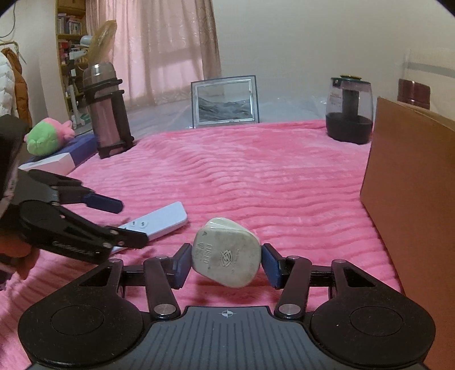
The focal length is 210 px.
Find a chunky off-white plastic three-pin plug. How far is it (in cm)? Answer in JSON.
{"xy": [226, 256], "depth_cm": 12.8}
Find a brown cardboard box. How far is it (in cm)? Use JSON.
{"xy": [409, 176], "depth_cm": 12.7}
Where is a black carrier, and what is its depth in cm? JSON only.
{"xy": [106, 111], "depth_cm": 50.8}
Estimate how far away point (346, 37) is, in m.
0.87
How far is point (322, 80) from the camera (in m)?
1.04
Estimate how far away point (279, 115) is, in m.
0.72
